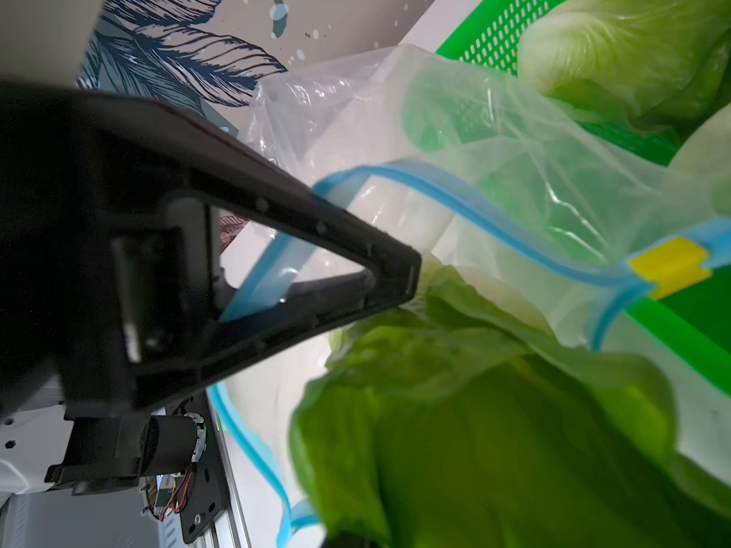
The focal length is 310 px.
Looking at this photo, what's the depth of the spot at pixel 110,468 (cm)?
The depth of the spot at pixel 110,468 is 32.6 centimetres.
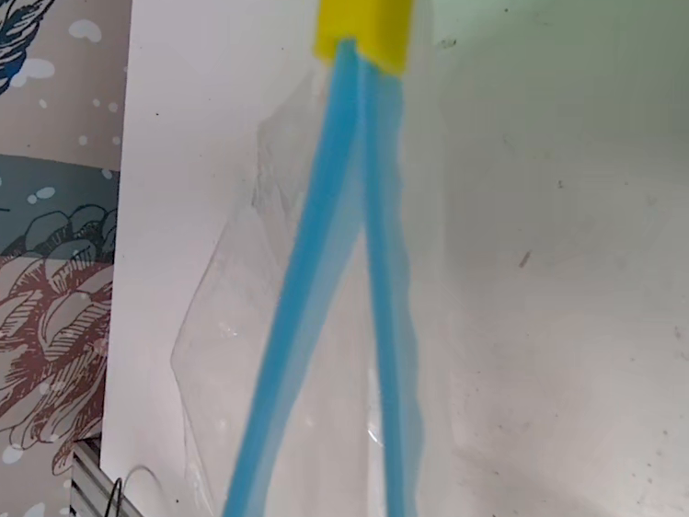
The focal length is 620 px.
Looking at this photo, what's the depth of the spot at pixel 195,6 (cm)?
The depth of the spot at pixel 195,6 is 49.4 centimetres.
